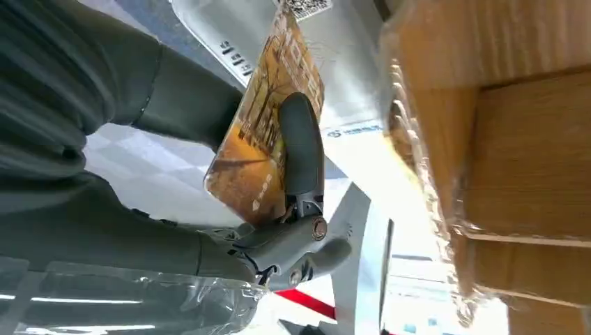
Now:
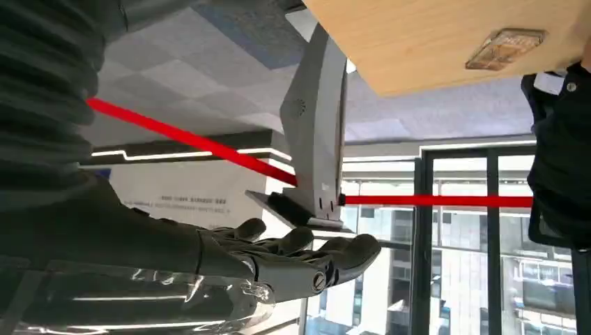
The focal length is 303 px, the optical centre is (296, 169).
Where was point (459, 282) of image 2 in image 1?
out of view
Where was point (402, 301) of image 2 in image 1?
out of view
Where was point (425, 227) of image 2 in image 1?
out of view
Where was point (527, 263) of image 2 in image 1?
out of view
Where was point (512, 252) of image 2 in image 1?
out of view
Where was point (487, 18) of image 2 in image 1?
out of view
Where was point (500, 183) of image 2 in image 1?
out of view
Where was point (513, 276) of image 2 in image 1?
out of view
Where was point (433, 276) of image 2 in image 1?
out of view
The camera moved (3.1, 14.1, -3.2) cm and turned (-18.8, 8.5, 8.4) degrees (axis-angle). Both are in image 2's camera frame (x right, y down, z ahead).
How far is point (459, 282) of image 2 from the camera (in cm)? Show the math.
Same point in image 1: out of view, so can't triangulate
Depth ≈ 328.4 cm
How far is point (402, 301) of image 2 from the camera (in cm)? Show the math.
Same point in image 1: out of view, so can't triangulate
Depth ≈ 361.7 cm
